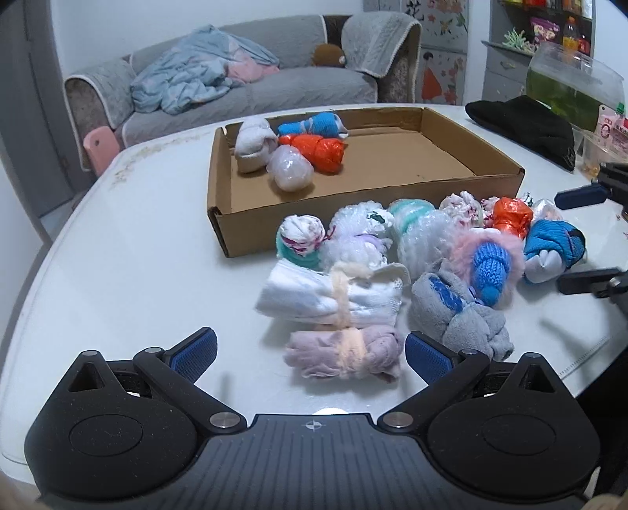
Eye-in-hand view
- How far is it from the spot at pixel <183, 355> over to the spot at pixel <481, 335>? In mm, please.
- 151 mm.
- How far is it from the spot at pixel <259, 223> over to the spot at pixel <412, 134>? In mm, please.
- 335 mm.
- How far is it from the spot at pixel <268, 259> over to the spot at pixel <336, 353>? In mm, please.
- 117 mm.
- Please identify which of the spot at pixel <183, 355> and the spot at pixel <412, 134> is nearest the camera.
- The spot at pixel <183, 355>.
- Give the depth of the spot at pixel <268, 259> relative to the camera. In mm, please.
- 243 mm.
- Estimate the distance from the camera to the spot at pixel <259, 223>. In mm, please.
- 221 mm.
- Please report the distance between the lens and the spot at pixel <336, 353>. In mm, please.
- 150 mm.
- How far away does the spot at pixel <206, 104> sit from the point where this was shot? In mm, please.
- 1038 mm.
